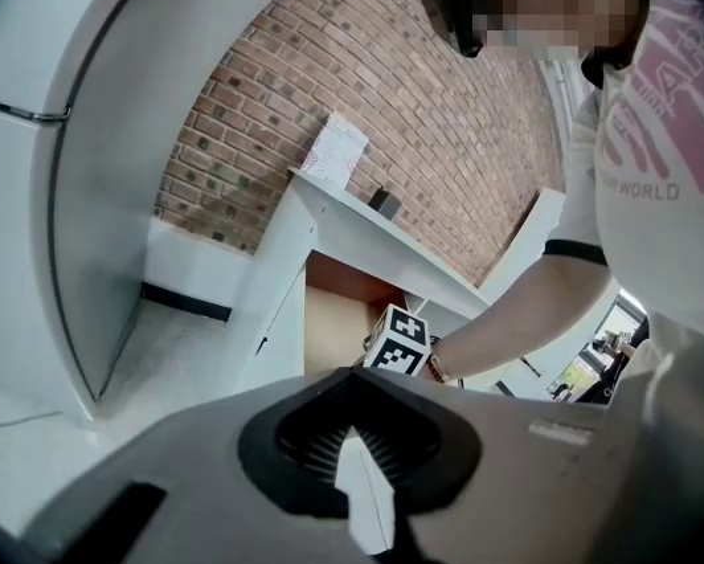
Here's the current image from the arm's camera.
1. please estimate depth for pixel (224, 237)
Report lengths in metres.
Approximately 0.693 m.
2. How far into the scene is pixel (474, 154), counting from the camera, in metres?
Looks like 0.930 m.
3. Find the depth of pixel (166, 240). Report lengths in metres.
It's about 0.570 m away.
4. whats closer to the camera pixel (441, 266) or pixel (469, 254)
Pixel (441, 266) is closer.
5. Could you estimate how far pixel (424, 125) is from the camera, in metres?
Maybe 0.744 m.
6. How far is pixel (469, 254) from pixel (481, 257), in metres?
About 0.196 m, straight-line.
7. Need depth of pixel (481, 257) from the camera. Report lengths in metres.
1.505 m, roughly.
